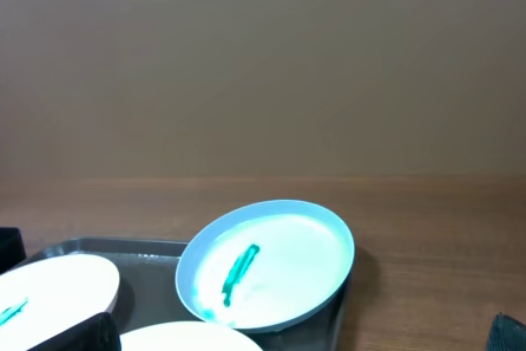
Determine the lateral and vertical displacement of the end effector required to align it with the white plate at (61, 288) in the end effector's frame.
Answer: Left: 0.271 m; down: 0.204 m.
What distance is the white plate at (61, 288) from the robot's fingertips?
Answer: 0.431 m.
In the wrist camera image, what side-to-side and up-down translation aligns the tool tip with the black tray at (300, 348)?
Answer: Left: 0.004 m; down: 0.182 m.
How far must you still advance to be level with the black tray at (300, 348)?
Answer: 0.166 m.
